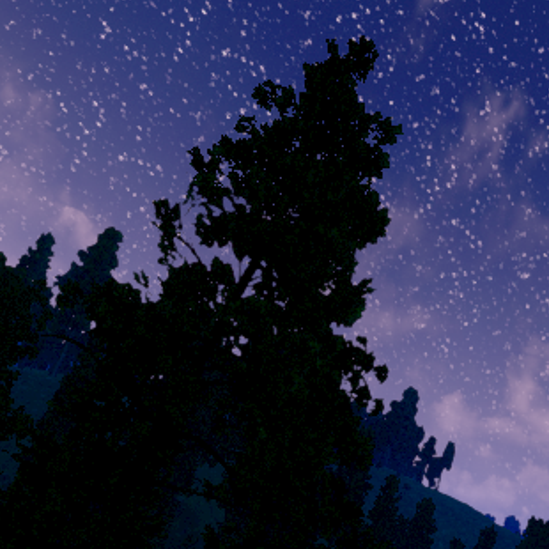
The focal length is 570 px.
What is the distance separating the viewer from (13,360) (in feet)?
220

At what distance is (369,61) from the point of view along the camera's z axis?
104ft

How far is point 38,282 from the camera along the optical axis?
6848 cm

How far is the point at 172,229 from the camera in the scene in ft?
84.5

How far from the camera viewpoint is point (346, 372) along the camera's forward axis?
32.0 m
